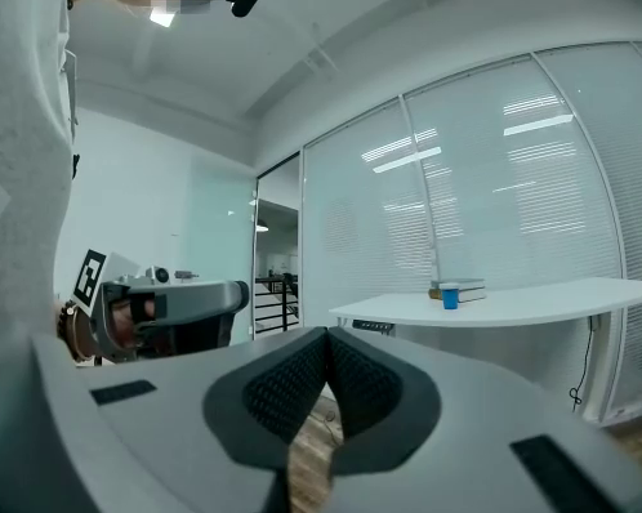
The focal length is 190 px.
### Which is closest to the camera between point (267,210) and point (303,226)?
point (303,226)

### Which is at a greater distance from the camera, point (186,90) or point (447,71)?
point (186,90)

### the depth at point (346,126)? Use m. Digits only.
1.52

